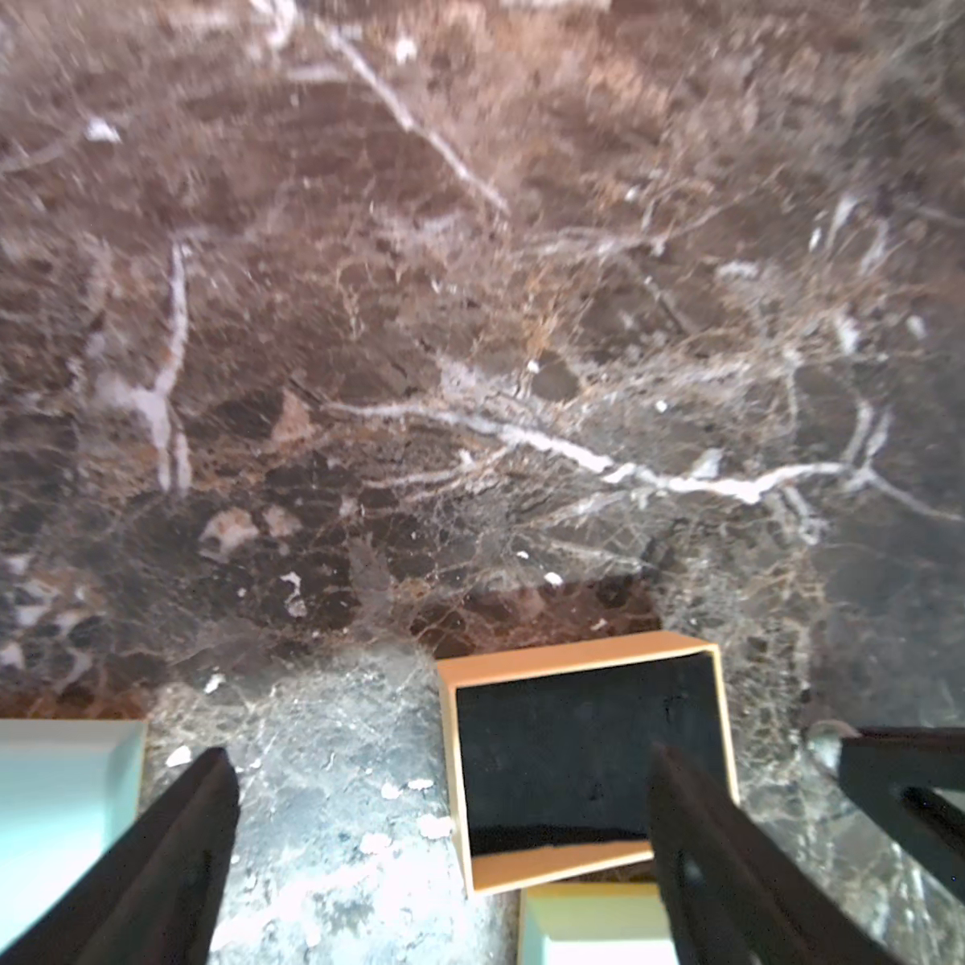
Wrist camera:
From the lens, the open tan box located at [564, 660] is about 153 millimetres away.
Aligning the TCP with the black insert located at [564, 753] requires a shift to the right.
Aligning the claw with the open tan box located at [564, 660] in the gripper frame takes 36 millimetres right and 26 millimetres down.
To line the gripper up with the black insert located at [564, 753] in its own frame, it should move 35 millimetres right and 46 millimetres down.
